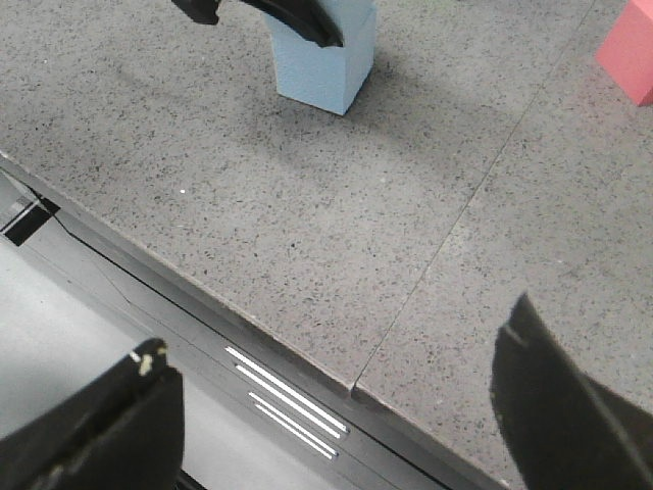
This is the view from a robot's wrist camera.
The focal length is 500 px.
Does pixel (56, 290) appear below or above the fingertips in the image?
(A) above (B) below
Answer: (A)
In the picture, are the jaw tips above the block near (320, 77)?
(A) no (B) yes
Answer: (A)
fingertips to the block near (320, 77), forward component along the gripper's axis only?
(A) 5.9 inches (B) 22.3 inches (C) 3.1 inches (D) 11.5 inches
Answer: (D)
